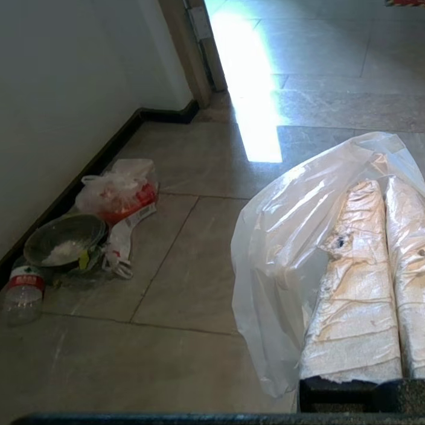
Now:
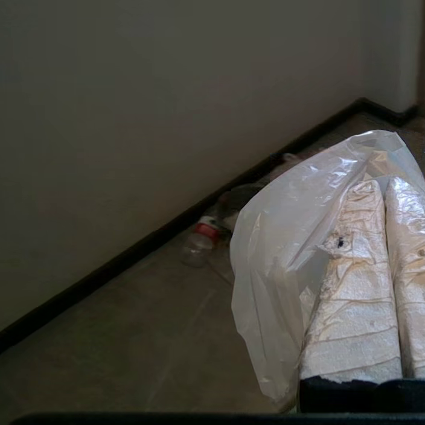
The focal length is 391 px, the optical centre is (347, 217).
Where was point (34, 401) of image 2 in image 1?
out of view
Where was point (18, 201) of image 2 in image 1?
out of view
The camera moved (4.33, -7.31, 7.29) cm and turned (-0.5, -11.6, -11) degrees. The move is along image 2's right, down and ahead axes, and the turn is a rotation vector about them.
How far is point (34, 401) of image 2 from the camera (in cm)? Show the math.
Same point in image 1: out of view, so can't triangulate
Depth: about 77.1 cm
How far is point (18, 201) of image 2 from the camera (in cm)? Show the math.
Same point in image 1: out of view, so can't triangulate
Depth: about 72.5 cm
